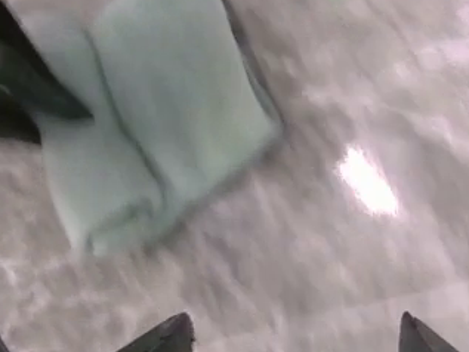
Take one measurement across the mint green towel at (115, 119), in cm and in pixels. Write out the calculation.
Real span ≈ 12.5 cm
Edges: (43, 155), (243, 58)
Span in pixels = √((243 − 43)² + (155 − 58)²) = 222 px
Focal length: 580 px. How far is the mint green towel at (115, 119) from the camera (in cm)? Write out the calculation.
Distance = focal length × real span / span in pixels = 580 × 12.5 / 222 = 32.7 cm
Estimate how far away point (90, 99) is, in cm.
34.9
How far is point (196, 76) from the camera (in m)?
0.317
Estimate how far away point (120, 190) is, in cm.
32.2
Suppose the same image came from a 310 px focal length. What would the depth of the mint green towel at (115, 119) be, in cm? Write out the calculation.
Distance = focal length × real span / span in pixels = 310 × 12.5 / 222 = 17.5 cm
